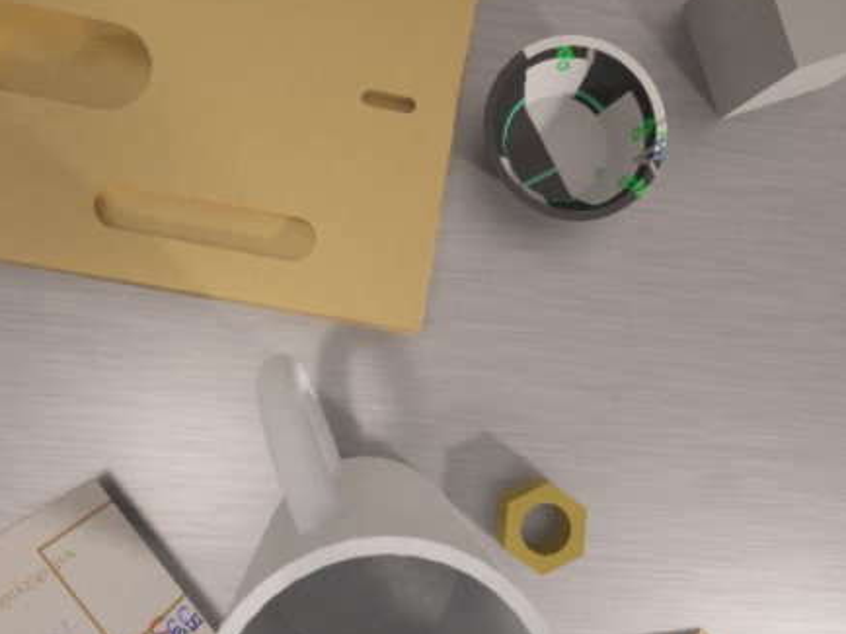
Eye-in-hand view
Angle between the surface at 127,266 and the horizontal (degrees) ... 0°
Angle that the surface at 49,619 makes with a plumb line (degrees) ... 25°
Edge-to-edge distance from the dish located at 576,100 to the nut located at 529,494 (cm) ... 8 centimetres
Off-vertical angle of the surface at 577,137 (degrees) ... 90°
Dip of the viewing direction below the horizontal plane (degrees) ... 82°
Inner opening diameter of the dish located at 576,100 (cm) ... 5 centimetres
